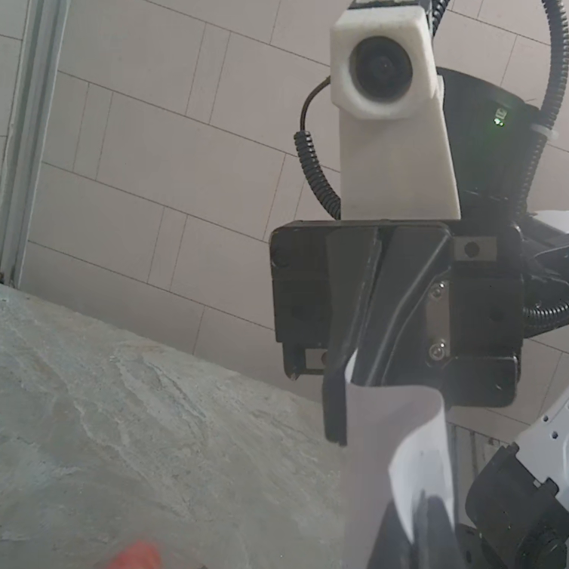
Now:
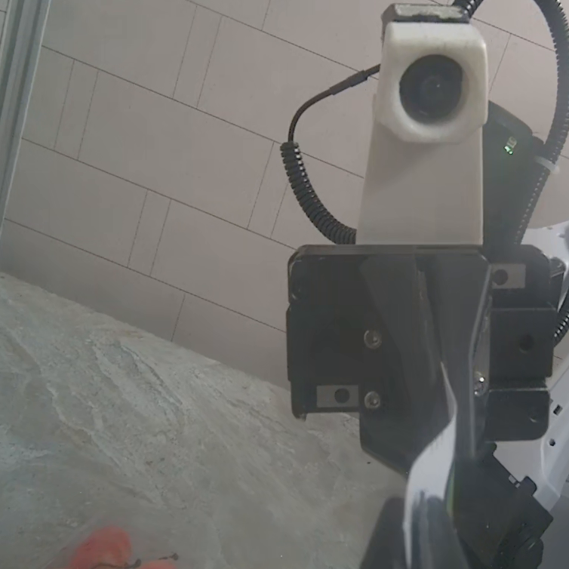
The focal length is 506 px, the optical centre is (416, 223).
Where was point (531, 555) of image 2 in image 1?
[554, 558]
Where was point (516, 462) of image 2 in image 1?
[538, 464]
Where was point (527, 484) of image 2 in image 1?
[550, 485]
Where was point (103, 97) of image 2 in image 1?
[118, 118]
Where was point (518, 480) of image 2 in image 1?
[540, 482]
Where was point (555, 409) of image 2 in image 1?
out of view
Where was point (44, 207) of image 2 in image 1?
[66, 227]
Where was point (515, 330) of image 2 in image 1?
moved
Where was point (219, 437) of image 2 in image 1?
[243, 448]
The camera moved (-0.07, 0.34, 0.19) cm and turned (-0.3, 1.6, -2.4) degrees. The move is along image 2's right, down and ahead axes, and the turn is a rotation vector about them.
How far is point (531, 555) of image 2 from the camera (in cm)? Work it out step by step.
Same point in image 1: (554, 558)
Lens distortion: small, but non-square pixels can throw off triangulation
Depth by eye ≈ 39.9 cm
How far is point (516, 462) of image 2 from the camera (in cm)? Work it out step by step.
Same point in image 1: (538, 464)
Lens distortion: small, but non-square pixels can throw off triangulation
Depth by eye ≈ 42.0 cm
